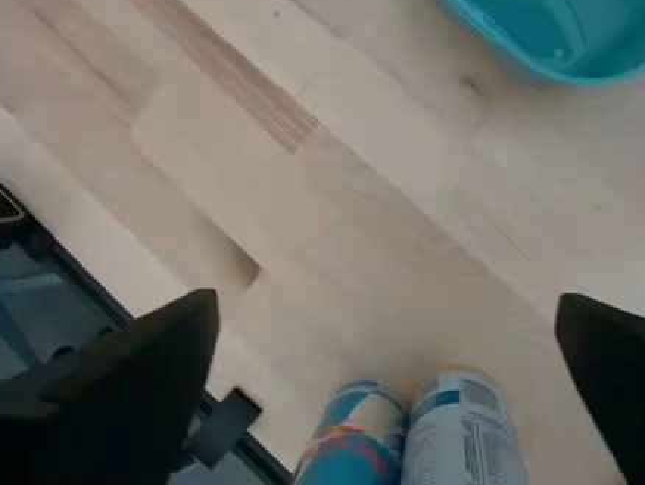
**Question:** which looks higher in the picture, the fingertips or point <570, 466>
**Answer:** the fingertips

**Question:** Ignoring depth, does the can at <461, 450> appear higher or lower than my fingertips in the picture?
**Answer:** lower

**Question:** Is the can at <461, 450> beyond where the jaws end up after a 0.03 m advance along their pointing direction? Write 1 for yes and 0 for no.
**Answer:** 1

